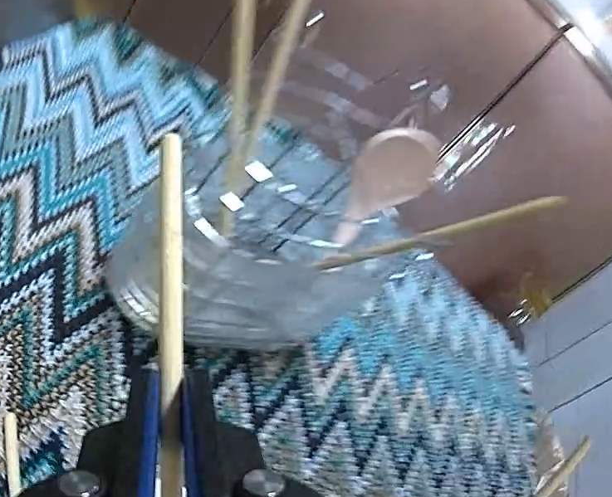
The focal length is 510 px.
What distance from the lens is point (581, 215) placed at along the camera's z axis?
100.5 cm

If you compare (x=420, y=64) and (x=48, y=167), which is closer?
(x=48, y=167)

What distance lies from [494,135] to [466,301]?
599mm

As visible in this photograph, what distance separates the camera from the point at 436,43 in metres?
0.94

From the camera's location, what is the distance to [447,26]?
2.998ft

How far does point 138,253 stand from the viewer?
0.785 feet

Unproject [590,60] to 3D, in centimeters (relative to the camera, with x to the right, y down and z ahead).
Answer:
(58.2, -35.0, 84.1)

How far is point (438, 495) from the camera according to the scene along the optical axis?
33.8 cm

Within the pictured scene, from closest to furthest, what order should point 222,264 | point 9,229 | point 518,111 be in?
1. point 222,264
2. point 9,229
3. point 518,111

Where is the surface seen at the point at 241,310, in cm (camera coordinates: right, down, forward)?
(-3.2, 3.1, 25.2)

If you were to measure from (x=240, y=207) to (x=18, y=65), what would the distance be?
23.4 centimetres

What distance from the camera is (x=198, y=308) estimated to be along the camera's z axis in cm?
24.5

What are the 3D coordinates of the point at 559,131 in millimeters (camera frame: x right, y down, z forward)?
(533, -230, 939)

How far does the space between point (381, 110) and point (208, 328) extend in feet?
2.91

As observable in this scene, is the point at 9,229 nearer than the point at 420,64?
Yes

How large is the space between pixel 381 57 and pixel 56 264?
0.89 meters

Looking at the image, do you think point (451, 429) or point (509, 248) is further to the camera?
point (509, 248)

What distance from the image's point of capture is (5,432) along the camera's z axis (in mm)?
185

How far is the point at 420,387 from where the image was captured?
15.48 inches

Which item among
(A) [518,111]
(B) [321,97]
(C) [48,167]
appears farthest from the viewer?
(B) [321,97]

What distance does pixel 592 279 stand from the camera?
1.05 metres

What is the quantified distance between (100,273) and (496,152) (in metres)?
0.93

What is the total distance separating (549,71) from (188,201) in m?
0.93
